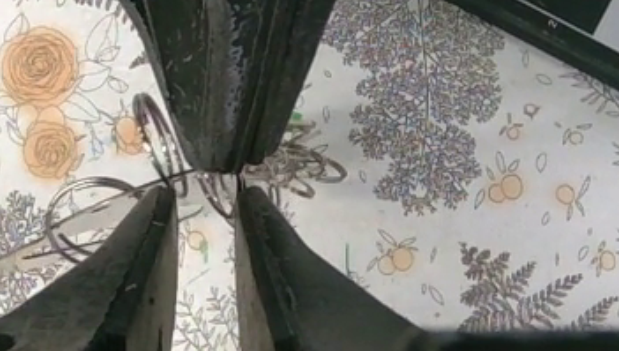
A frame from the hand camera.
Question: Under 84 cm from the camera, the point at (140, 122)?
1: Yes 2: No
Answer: 1

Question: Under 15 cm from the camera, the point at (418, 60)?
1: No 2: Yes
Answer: 1

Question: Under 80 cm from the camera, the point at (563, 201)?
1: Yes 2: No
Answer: 1

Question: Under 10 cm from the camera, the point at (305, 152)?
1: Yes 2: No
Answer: 2

